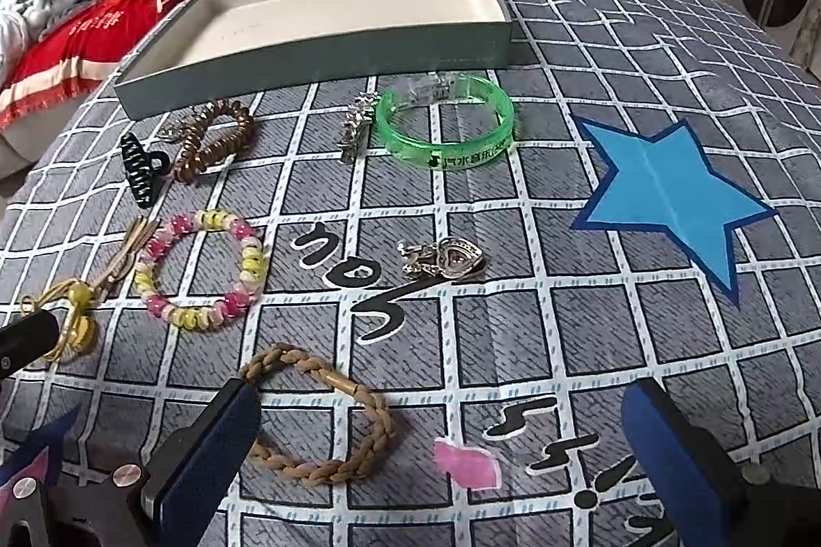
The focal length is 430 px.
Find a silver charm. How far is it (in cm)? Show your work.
Pixel: (452, 258)
Edge pixels: (402, 264), (485, 255)
Apparent size = √((485 - 402)² + (264 - 255)²) = 83 px
Actual size ≈ 3.4 cm
Depth = focal length · actual size / apparent size = 430 · 3.4 / 83 = 17.6 cm
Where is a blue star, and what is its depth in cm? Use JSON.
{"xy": [661, 183], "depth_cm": 20.4}
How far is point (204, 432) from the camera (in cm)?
7.7
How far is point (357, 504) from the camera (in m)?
0.122
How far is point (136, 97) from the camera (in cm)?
24.1
